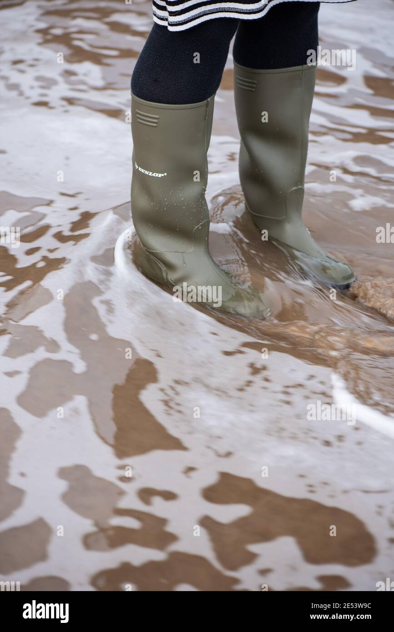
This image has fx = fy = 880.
Depth estimate for the green wellington boot at column 281, row 162, please. Use feet. Return JSON.
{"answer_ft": 4.8}
Could you check if point column 91, row 249 is closer to the camera than 7 ft? Return JSON.
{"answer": true}
Kindly provide the distance between point column 291, row 159 and point column 354, row 397. Use feet. Return JSON.
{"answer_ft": 1.5}
In this picture, how far from the camera is point column 291, row 159? Use feet. Return JSON.
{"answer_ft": 4.8}
Estimate the real-world distance between the green wellington boot at column 281, row 162 and point column 91, row 249. Use feet. Return JSON.
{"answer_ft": 1.1}
How far off is point column 158, row 353 from whoever took this picture? Use feet. Return JSON.
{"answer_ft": 4.1}
I'd like the distance from the camera to point column 354, row 397. Use feet. Return JSON.
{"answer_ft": 4.0}
